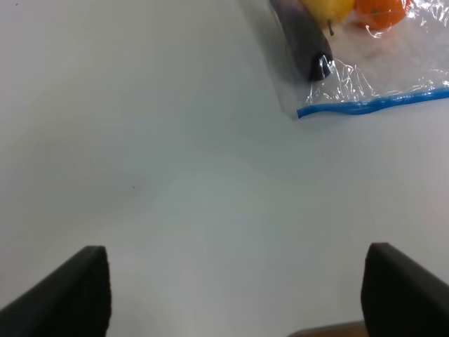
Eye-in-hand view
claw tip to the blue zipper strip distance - 34.1 centimeters.
